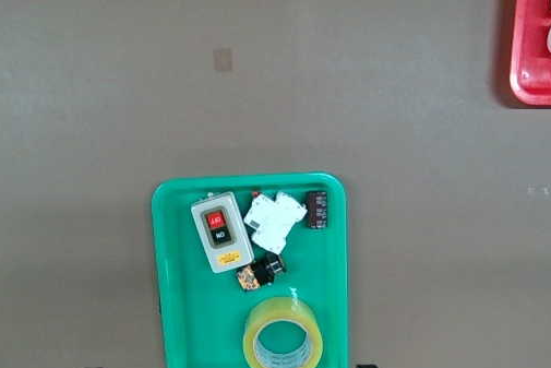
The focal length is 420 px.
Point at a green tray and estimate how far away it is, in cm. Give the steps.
Pixel: (204, 305)
Edges: (159, 290), (345, 283)
Size in the image = √((345 − 159)² + (290 − 283)²) = 186 px
Physical size ≈ 26.3 cm
Distance from the camera = focal length × physical size ÷ size in the image = 420 × 26.3 ÷ 186 = 59.4 cm
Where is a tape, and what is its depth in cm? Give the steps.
Pixel: (276, 367)
Edges: (243, 340), (322, 340)
Size in the image = 322 − 243 = 79 px
Physical size ≈ 10.9 cm
Distance from the camera = focal length × physical size ÷ size in the image = 420 × 10.9 ÷ 79 = 57.9 cm
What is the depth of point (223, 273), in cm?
61.7
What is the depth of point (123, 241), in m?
0.61
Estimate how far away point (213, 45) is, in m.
0.56
